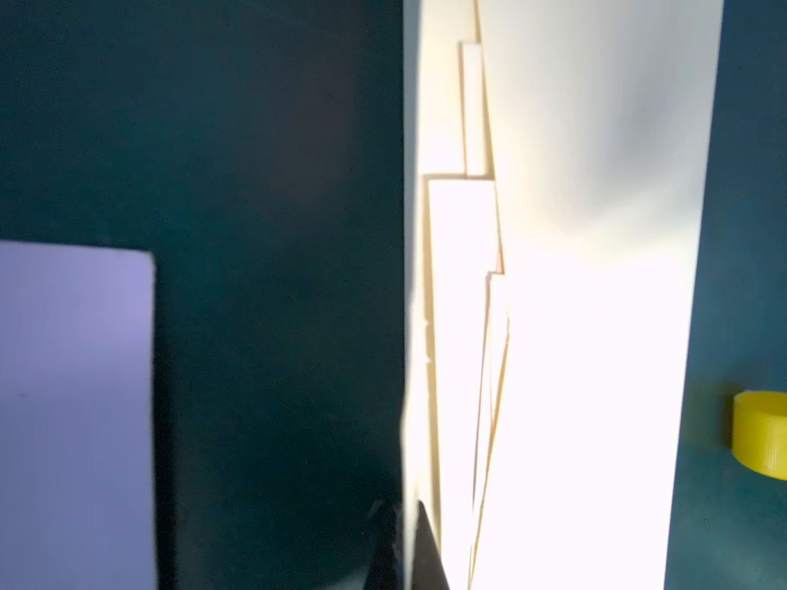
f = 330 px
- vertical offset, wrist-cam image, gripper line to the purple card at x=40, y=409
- About 0.040 m up.
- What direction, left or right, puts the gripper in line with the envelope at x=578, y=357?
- Pretty sure it's right.
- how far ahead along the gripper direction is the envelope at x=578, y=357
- That'd be 0.029 m.
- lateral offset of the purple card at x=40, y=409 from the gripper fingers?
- Close to 0.078 m left.
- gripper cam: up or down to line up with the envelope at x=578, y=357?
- Move up in the image.
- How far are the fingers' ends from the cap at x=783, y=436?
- My estimate: 0.143 m.
